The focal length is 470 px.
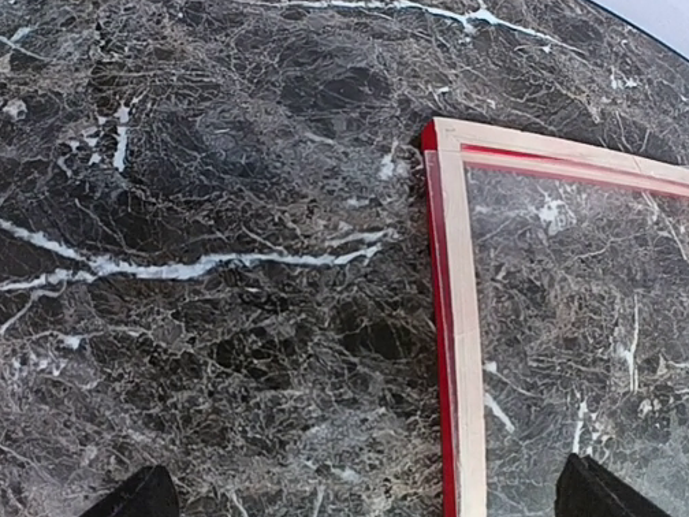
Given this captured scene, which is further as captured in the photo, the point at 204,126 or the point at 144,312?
the point at 204,126

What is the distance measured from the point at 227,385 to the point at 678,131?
1.463ft

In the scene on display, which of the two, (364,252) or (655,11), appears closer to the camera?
(364,252)

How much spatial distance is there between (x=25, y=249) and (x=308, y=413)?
16.5 cm

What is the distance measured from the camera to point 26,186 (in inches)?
8.12

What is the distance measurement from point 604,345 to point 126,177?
0.31 m

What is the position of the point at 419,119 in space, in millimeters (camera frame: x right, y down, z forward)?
(45, -85, 276)

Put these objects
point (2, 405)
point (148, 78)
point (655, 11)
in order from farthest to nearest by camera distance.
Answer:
1. point (655, 11)
2. point (148, 78)
3. point (2, 405)

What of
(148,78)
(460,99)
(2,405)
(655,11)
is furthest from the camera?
(655,11)

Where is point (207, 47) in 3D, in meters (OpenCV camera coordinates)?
(-0.082, -0.124, 0.250)

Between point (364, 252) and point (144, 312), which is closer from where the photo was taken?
point (144, 312)

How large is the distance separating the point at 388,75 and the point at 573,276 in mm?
176

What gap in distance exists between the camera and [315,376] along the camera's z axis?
0.743 ft

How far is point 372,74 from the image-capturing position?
0.901 feet

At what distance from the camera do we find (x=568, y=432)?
0.843 ft

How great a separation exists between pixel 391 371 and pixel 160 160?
0.533ft

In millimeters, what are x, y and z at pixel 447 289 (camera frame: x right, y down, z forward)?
(53, 16, 237)

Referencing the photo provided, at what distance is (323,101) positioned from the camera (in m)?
0.26

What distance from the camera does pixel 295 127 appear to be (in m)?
0.25

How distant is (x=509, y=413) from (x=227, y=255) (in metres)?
0.18

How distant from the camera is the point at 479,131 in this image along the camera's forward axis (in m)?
0.26

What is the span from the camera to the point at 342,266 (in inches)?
9.56

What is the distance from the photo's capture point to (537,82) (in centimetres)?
31.5
